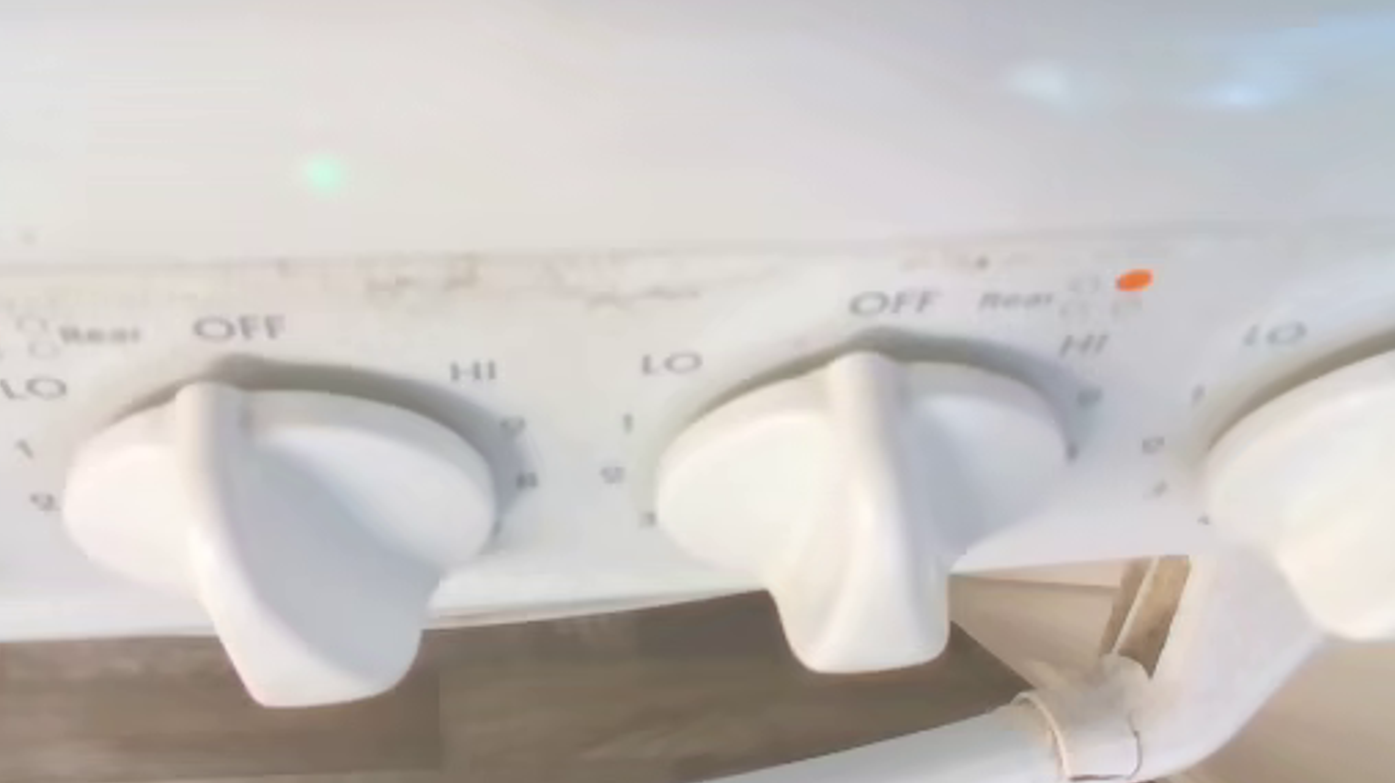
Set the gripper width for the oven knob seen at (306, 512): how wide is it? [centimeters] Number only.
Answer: 2.8
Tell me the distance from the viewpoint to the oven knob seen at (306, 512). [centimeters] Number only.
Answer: 18.2
